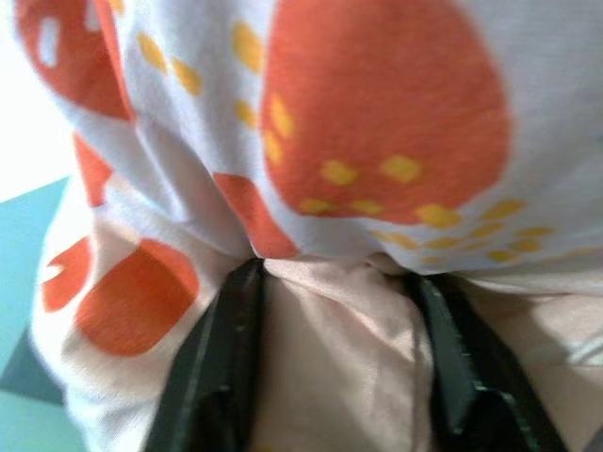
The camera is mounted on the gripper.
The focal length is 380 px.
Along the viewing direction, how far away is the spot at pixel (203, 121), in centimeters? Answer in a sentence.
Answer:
The estimated depth of the spot at pixel (203, 121) from the camera is 6.2 cm.
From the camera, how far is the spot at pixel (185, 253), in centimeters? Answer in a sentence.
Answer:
The spot at pixel (185, 253) has a depth from the camera of 9.6 cm.
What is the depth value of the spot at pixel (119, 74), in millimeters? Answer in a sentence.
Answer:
The distance between the lens and the spot at pixel (119, 74) is 62 mm.
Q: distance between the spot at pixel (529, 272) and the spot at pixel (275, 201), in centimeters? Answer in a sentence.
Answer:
In the real scene, the spot at pixel (529, 272) and the spot at pixel (275, 201) are separated by 6.2 cm, point to point.
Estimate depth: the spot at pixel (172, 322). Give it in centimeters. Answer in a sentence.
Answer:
The spot at pixel (172, 322) is at a depth of 8.3 cm.
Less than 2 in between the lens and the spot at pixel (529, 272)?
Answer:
no
